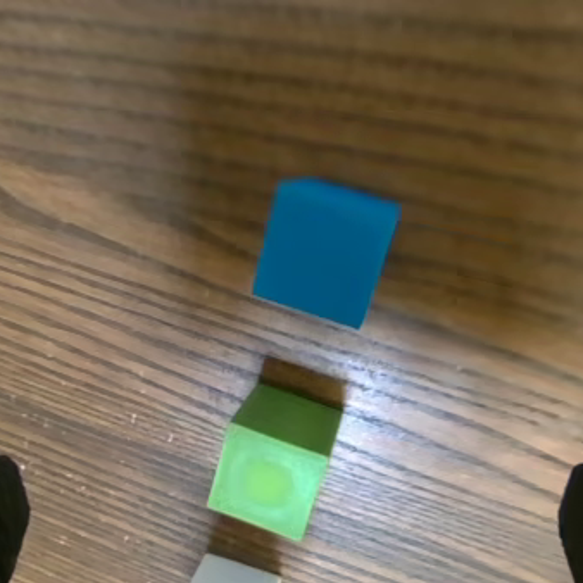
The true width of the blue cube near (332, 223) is 26 mm.
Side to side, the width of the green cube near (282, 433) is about 25 mm.
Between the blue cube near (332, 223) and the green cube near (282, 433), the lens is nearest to the blue cube.
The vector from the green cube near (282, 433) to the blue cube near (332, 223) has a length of 54 mm.
